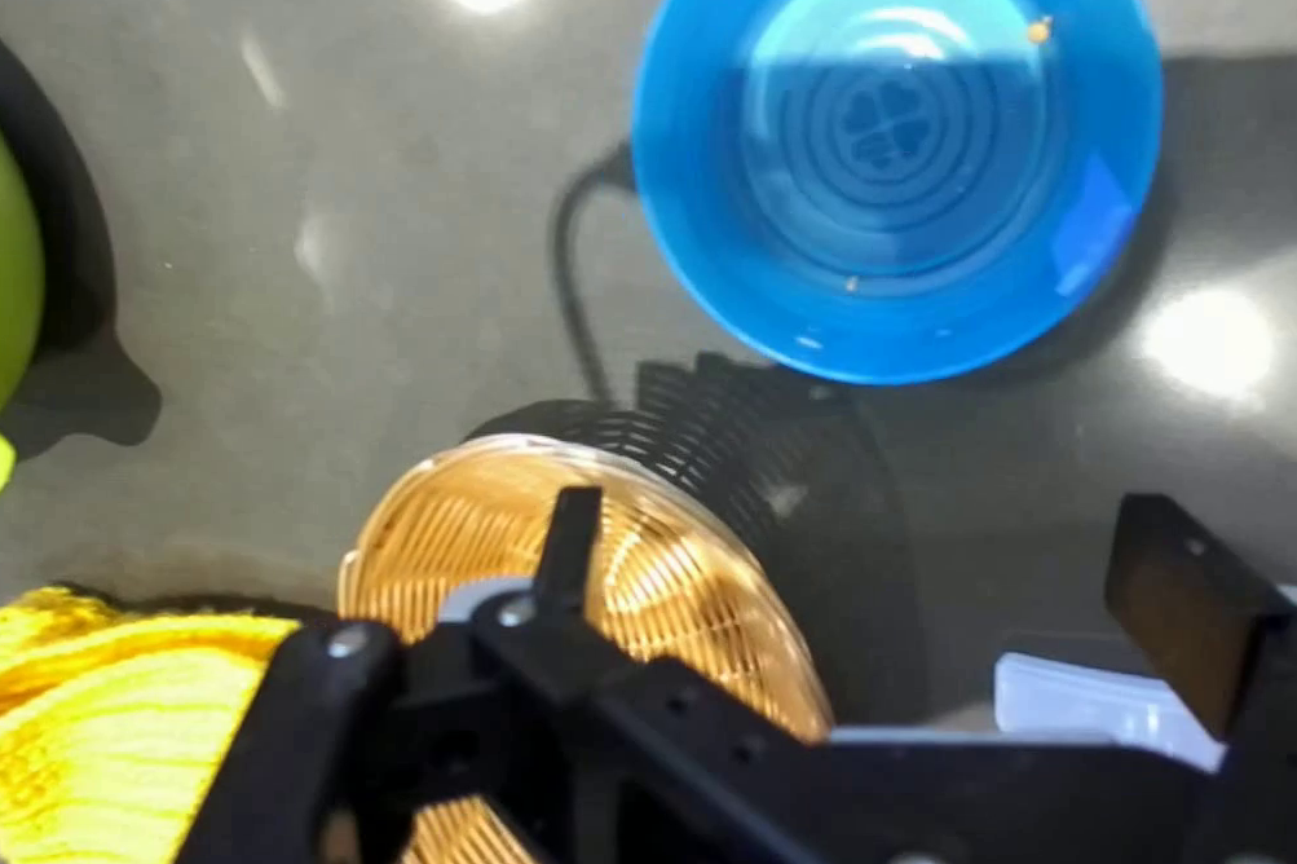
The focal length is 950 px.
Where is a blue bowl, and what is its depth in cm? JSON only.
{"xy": [882, 333], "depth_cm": 26.3}
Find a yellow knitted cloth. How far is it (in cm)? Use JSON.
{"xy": [104, 730], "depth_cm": 38.5}
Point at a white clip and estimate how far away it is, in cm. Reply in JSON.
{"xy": [1086, 702], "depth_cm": 29.7}
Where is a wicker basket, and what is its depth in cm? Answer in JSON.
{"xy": [688, 547], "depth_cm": 30.9}
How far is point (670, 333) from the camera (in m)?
0.31
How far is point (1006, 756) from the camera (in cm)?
9.5
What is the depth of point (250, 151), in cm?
33.3
